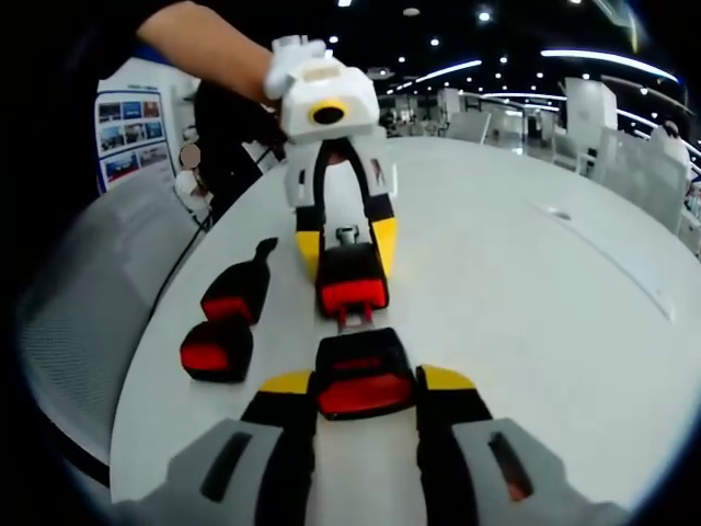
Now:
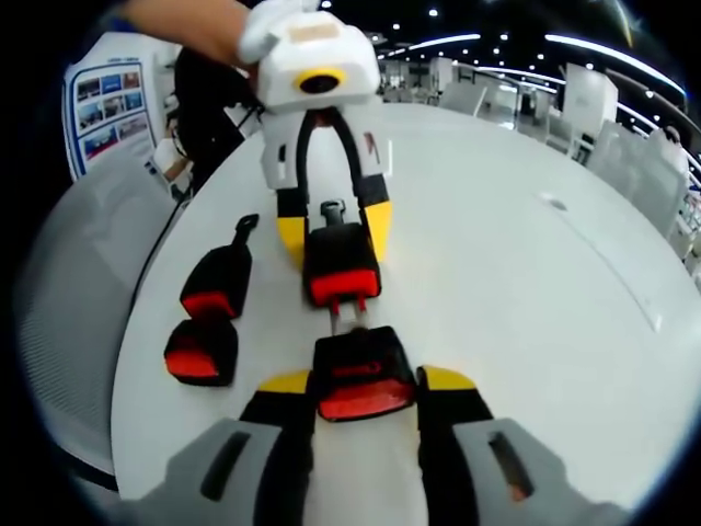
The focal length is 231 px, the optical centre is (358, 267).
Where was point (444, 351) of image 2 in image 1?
[450, 350]
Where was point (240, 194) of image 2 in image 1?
[259, 222]
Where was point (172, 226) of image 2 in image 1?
[193, 248]
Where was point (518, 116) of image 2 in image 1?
[526, 141]
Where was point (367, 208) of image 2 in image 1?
[374, 224]
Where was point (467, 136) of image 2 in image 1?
[474, 162]
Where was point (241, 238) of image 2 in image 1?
[261, 256]
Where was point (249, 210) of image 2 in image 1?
[268, 234]
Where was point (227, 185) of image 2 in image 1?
[247, 214]
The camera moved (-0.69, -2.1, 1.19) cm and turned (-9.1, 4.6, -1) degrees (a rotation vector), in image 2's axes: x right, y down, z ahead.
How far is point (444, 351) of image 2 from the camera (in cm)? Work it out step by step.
Match in image 1: (450, 350)
Lens distortion: too large to triangulate
Estimated depth ≈ 13.3 cm
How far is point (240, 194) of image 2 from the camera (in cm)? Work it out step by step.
Match in image 1: (259, 222)
Lens distortion: too large to triangulate
Estimated depth ≈ 33.3 cm
